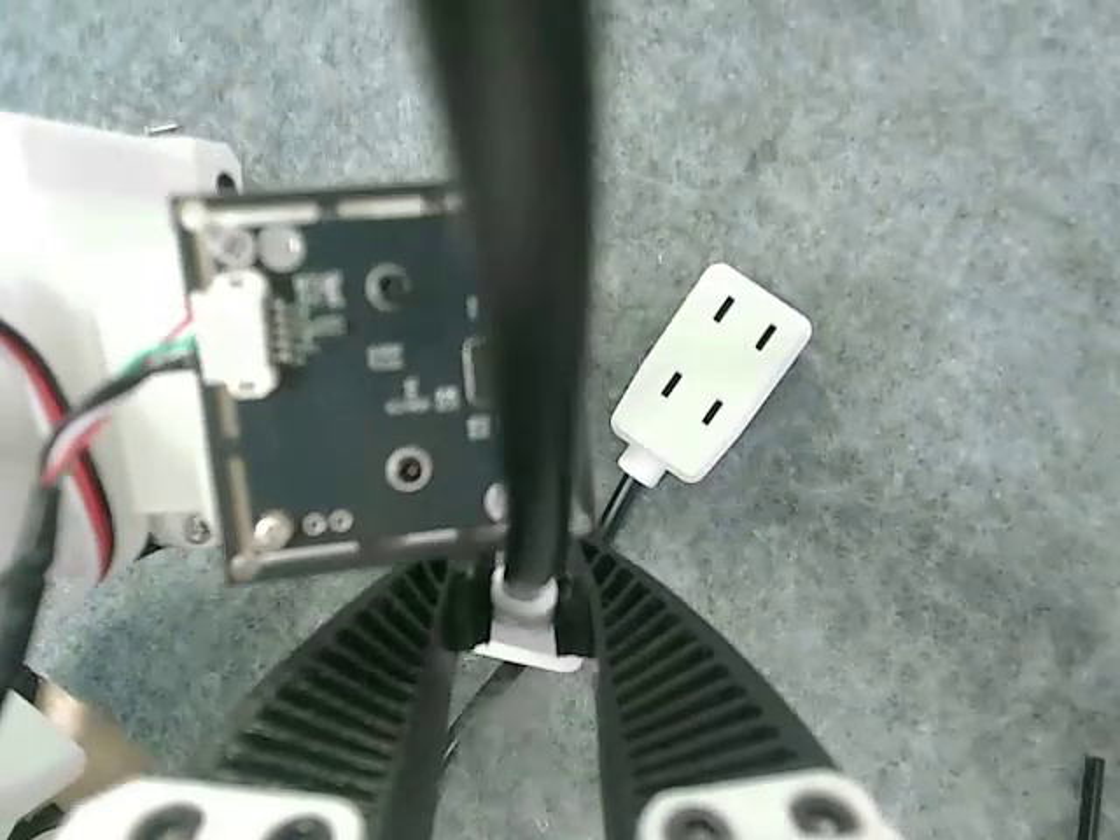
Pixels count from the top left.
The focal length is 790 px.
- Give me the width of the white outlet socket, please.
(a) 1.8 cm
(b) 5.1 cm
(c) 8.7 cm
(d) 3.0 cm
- (d)
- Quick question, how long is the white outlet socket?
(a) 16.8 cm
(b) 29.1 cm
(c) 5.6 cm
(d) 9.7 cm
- (c)
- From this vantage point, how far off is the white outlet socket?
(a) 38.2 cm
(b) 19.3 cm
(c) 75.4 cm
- (b)
